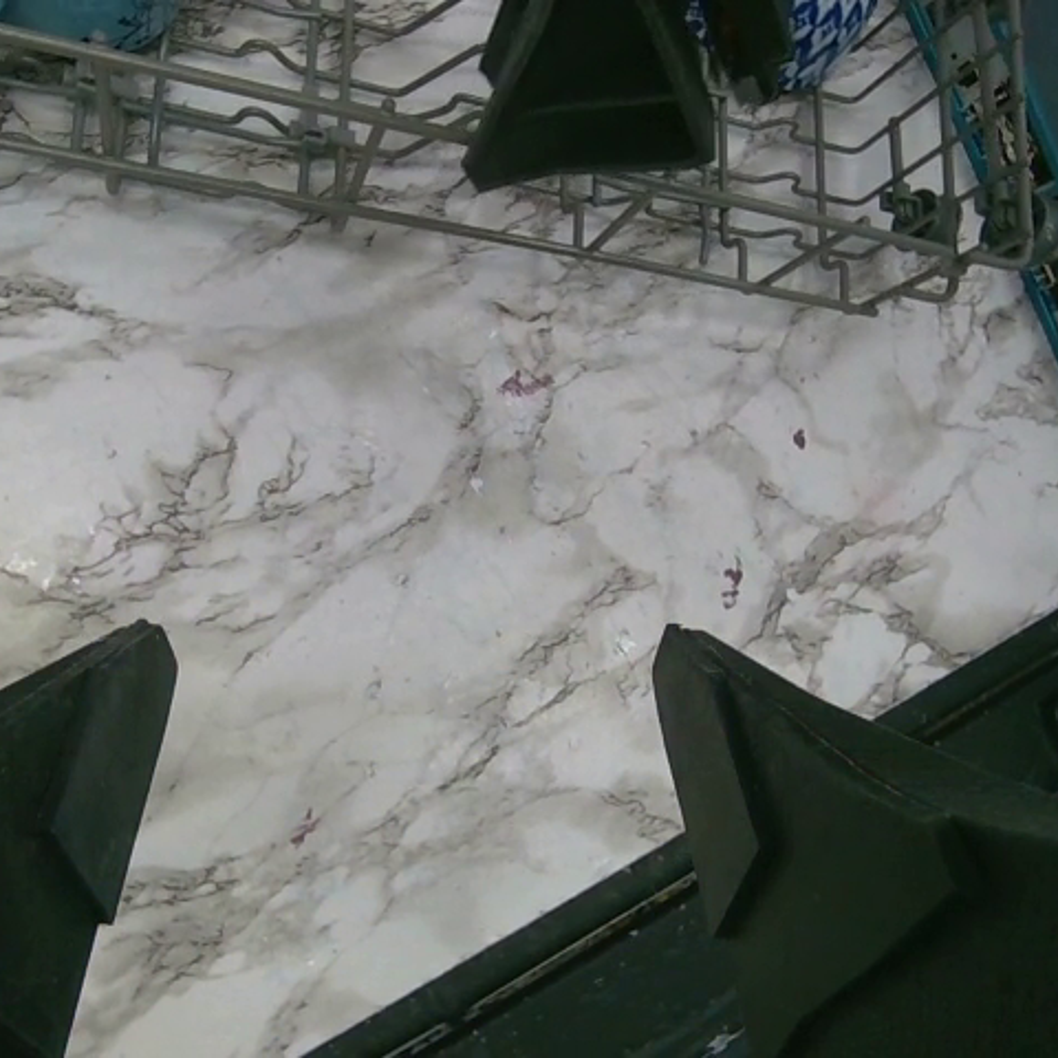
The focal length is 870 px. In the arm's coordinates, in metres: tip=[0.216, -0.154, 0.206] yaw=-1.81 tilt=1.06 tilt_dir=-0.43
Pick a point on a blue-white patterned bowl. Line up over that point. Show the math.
Blue-white patterned bowl: pixel (827, 42)
Going straight down, the gripper lands at: (269, 665)
Offset right in the image ≈ 0.245 m
Offset up in the image ≈ 0.291 m
Image right, in the arm's axes = (cos(yaw), sin(yaw)) = (cos(-1.81), sin(-1.81)) = (-0.237, -0.972)
Image up, in the arm's axes = (-sin(yaw), cos(yaw)) = (0.972, -0.237)
Move = offset right · image right + offset up · image up = 0.245 · (-0.237, -0.972) + 0.291 · (0.972, -0.237) = (0.225, -0.307) m
Goal = tip + move = (0.216, -0.154) + (0.225, -0.307) = (0.441, -0.461) m
Length of the move = √(0.225² + (-0.307)²) = 0.381 m
Already lined up (within 0.02 m)? 0.381 ≥ 0.02, so no
